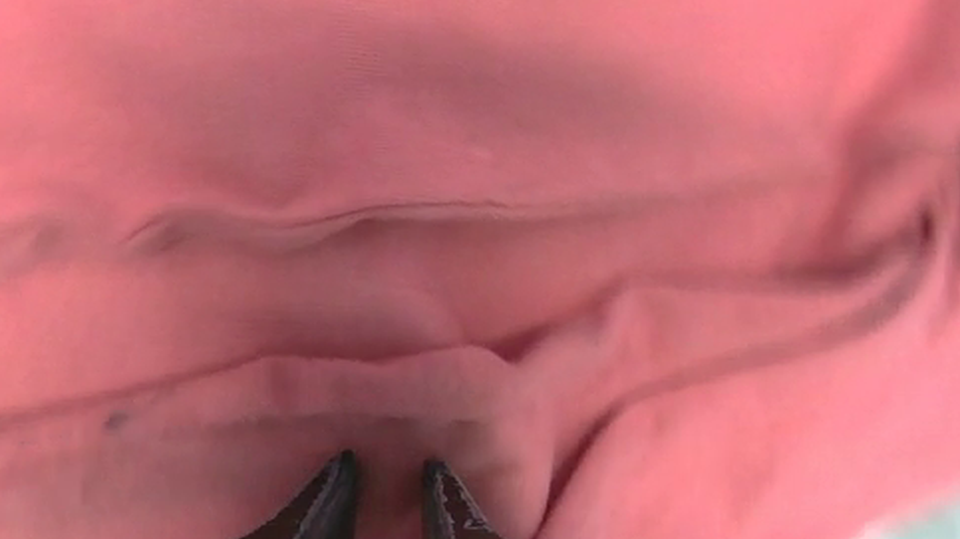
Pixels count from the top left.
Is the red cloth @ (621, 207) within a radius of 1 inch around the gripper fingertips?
No.
